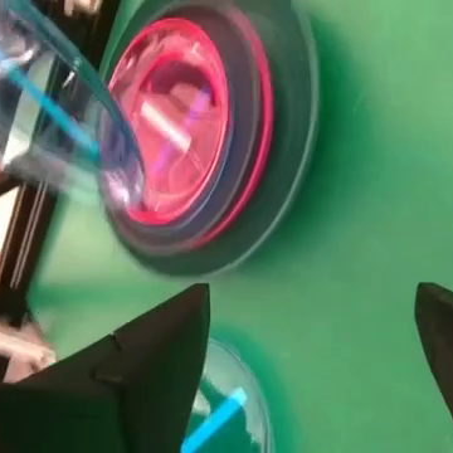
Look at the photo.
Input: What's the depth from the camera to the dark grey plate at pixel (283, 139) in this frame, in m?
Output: 0.274 meters
